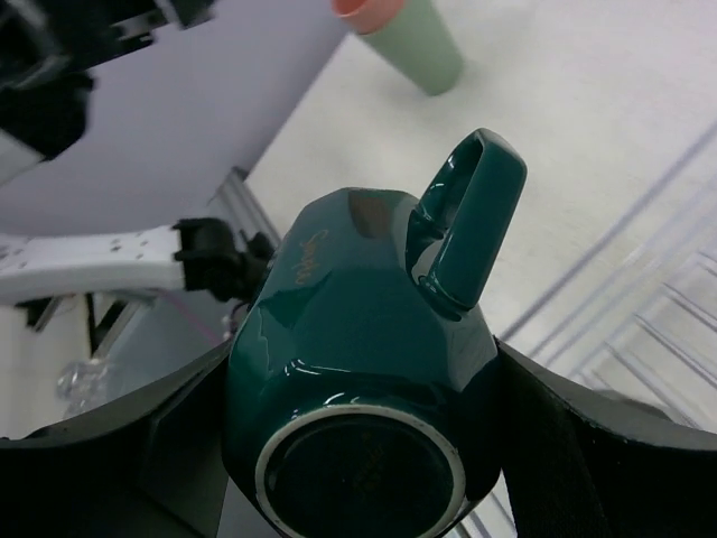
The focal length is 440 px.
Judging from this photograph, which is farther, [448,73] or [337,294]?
[448,73]

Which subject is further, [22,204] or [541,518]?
[22,204]

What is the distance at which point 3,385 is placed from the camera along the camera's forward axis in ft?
8.26

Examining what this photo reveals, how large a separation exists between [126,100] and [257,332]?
703 mm

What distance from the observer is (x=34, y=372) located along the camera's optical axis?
8.987ft

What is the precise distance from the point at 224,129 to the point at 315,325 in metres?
0.75

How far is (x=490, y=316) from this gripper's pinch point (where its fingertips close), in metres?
0.29

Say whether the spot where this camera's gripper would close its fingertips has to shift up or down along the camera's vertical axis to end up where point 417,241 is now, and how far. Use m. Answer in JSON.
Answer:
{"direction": "up", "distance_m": 0.028}

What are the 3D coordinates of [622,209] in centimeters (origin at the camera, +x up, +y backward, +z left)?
(5.6, -36.7, -21.4)

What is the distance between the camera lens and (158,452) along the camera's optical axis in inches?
3.10

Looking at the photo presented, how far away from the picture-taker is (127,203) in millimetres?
753

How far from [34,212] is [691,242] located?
0.86 metres

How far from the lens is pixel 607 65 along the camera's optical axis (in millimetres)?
412

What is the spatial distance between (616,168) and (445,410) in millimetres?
375

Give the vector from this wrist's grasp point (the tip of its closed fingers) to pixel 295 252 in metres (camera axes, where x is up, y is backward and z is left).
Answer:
(0.024, 0.025, 0.019)

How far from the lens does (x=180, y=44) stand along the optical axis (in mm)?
641

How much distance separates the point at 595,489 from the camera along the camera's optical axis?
67 mm

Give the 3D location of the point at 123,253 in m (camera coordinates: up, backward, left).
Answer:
(0.024, -0.476, 0.265)

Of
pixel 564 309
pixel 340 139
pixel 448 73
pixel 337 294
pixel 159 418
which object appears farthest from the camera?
pixel 340 139

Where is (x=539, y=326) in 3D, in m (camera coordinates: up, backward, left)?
(-0.044, -0.383, -0.150)

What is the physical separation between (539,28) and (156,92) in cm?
54.5

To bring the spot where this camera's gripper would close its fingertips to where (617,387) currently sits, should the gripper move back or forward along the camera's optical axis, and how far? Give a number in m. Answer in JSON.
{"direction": "forward", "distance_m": 0.182}

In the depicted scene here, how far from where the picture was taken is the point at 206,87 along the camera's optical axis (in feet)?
2.28

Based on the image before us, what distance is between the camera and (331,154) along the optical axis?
0.65 m

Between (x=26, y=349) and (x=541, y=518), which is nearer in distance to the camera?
(x=541, y=518)

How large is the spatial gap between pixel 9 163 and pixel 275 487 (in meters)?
0.39

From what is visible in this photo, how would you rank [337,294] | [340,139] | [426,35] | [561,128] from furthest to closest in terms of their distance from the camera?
[340,139] > [426,35] > [561,128] > [337,294]
